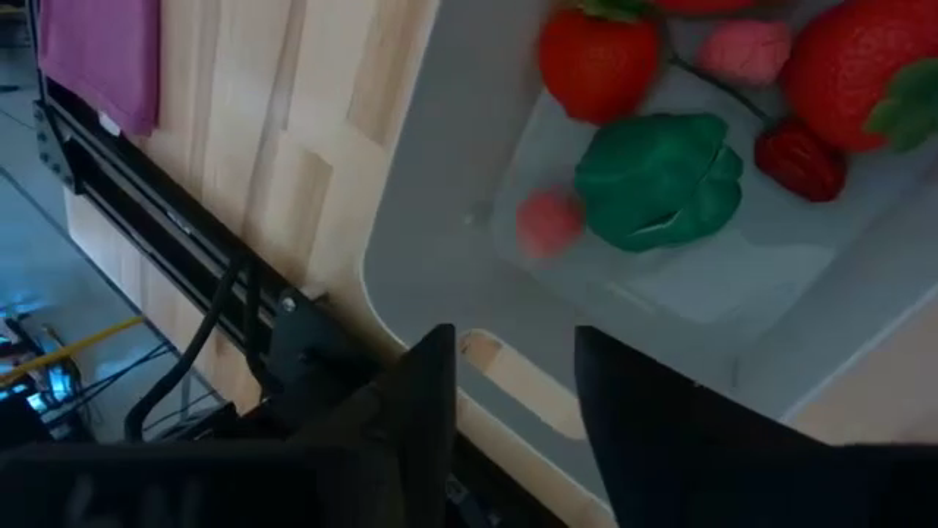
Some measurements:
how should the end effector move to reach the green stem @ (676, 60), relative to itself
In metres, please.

0.062 metres right, 0.067 metres up and 0.086 metres forward

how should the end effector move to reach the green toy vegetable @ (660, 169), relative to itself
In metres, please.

0.045 metres right, 0.035 metres up and 0.045 metres forward

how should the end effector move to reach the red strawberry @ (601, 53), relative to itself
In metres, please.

0.031 metres right, 0.068 metres up and 0.069 metres forward

